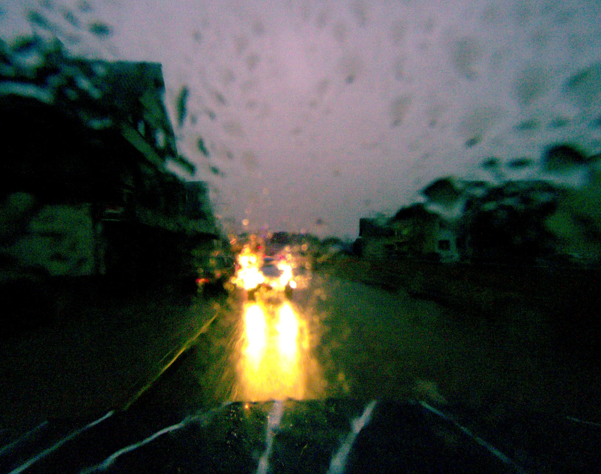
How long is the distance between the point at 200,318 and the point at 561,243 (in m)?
29.8

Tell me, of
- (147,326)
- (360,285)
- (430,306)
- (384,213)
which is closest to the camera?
(147,326)

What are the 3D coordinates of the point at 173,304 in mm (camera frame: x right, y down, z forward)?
(-4456, 2386, 9384)

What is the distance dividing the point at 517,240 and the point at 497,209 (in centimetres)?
447

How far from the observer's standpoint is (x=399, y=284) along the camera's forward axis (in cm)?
1255

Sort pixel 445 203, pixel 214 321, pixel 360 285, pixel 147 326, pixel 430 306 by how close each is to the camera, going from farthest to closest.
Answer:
pixel 445 203 > pixel 360 285 > pixel 430 306 > pixel 214 321 > pixel 147 326

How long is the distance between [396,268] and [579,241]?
19.6 metres

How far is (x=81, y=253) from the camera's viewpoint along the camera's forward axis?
31.0 ft

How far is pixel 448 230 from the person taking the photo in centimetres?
3944

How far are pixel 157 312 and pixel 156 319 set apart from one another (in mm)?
944

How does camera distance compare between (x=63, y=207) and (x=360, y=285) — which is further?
(x=360, y=285)

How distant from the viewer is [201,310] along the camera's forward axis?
858 cm

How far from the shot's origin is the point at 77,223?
9.48 m

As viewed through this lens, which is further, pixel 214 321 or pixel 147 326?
pixel 214 321

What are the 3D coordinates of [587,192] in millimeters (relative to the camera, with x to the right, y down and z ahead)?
(21482, -3205, 23242)

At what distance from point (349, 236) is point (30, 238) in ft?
149

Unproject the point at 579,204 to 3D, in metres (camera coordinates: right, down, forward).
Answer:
(21.43, -2.33, 23.66)

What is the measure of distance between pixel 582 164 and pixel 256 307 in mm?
29734

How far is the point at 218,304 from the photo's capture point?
962 cm

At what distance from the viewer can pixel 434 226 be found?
1831 inches

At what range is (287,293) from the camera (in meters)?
11.6

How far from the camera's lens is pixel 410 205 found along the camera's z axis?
164ft

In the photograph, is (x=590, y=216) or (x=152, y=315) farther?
(x=590, y=216)
